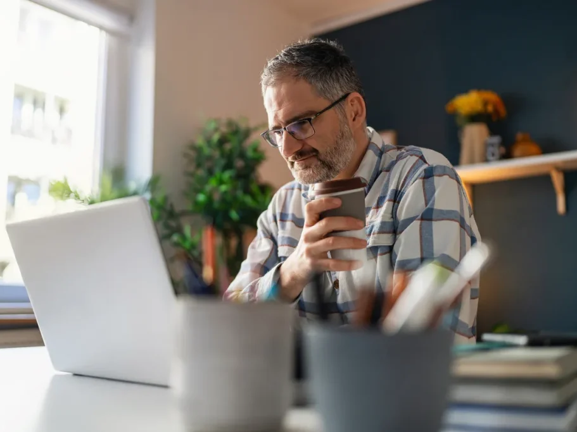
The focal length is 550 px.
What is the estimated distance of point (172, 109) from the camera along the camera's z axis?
2.87m

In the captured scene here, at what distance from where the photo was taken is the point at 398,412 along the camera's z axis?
0.35 m

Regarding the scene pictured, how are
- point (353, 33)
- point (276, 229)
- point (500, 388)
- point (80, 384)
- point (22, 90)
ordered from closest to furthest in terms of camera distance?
point (500, 388) < point (80, 384) < point (276, 229) < point (22, 90) < point (353, 33)

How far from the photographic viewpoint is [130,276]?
0.72 m

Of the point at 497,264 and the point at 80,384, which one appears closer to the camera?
the point at 80,384

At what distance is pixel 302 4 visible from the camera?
11.8 feet

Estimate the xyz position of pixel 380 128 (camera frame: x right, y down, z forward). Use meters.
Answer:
(0.57, -0.54, 3.43)

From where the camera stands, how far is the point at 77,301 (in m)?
0.83

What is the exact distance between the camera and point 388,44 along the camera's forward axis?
347cm

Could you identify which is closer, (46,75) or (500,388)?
(500,388)

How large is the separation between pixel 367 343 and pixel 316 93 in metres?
1.23

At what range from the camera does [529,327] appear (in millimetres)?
2769

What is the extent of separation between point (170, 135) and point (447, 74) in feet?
5.26

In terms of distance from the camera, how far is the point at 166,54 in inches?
112

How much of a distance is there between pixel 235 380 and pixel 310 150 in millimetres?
1159

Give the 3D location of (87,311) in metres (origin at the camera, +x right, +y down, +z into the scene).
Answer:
(-0.30, 0.14, 0.82)

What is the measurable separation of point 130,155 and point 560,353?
2.62 m

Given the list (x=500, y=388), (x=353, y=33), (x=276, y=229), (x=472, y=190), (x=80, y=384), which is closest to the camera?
(x=500, y=388)

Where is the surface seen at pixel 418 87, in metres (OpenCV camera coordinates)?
(0.77, -0.76, 3.29)

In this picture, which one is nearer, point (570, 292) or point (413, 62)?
point (570, 292)

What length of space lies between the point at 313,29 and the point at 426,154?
108 inches

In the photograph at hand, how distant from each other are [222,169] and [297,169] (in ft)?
3.98

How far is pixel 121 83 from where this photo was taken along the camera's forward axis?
2872mm
